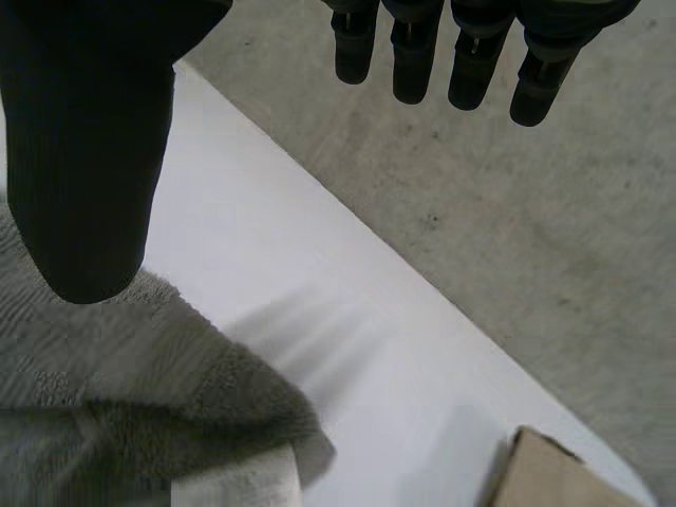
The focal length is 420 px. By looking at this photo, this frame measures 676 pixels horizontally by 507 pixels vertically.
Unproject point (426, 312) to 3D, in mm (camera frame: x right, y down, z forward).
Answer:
(116, 78, 526)

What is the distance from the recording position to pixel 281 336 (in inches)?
13.16

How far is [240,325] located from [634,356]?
0.503 m

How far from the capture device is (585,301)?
53.6cm

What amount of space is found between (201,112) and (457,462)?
536 millimetres

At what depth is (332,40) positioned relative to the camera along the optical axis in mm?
614

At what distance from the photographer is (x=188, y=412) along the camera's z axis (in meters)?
0.234

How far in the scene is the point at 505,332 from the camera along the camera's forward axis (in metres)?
0.587

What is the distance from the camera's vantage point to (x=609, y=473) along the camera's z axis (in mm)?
509

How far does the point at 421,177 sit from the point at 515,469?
1.298 ft

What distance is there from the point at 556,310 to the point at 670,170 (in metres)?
0.209

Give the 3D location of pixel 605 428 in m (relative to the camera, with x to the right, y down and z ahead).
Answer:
(0.366, 0.240, 0.555)

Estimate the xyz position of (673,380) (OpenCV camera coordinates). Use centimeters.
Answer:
(42.0, 16.2, 51.0)

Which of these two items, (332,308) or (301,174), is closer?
(332,308)

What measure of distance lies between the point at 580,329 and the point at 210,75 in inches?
27.60

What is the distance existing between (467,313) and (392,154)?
256 mm

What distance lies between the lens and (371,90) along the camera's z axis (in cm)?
60.3

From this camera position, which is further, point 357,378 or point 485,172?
point 485,172

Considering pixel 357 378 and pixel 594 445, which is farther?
pixel 594 445

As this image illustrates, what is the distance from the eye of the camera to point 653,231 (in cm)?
49.0

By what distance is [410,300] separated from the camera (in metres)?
0.525
